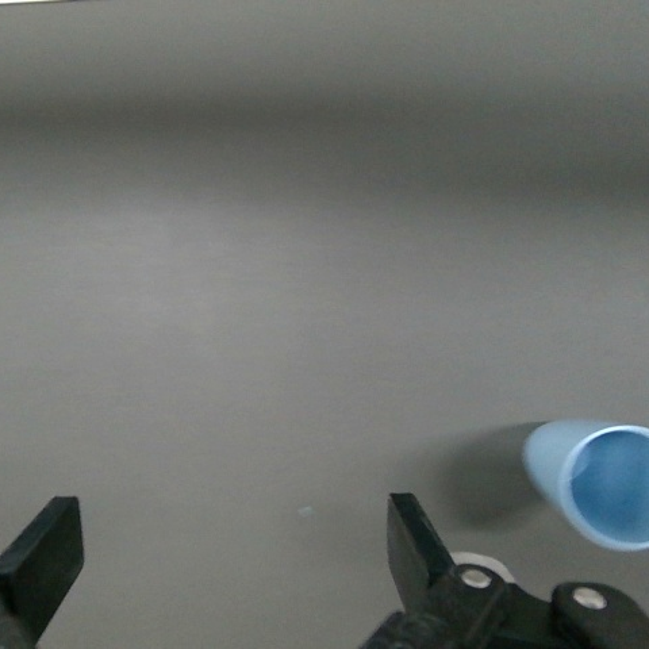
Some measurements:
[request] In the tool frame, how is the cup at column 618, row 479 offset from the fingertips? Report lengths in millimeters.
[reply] right: 279, down: 73, forward: 230
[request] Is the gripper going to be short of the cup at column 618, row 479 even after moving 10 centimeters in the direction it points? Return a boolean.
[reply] true
